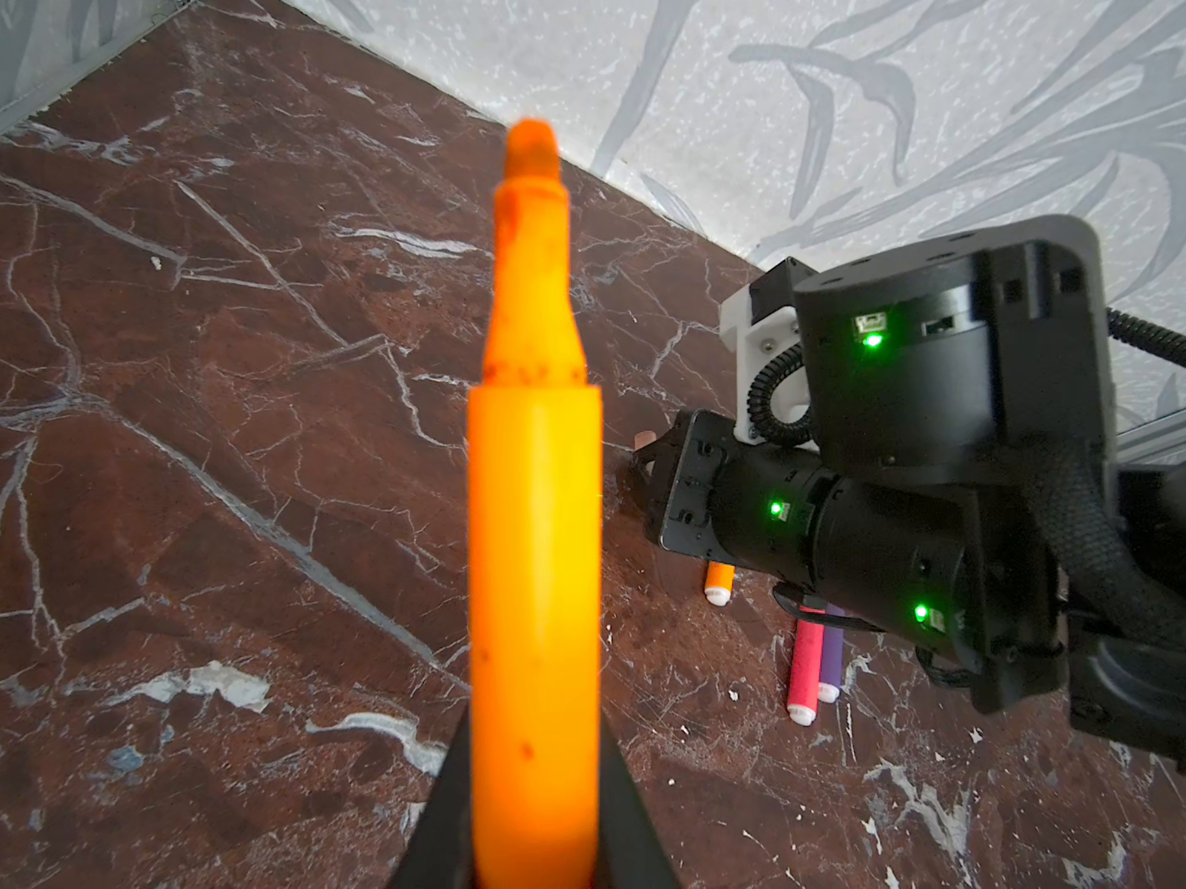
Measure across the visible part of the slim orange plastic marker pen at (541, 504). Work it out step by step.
True size ~ 1.4 cm
Edges: (469, 504), (601, 504)
Size in pixels = 601 - 469 = 132 px
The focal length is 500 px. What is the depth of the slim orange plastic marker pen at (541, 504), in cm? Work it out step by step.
Distance = focal length * true size / size in pixels = 500 * 1.4 / 132 = 5.3 cm
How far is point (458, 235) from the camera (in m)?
0.381
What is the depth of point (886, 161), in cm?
48.4
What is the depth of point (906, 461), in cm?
14.6
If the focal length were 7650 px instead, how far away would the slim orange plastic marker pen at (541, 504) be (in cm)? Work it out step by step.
Distance = focal length * true size / size in pixels = 7650 * 1.4 / 132 = 81.1 cm
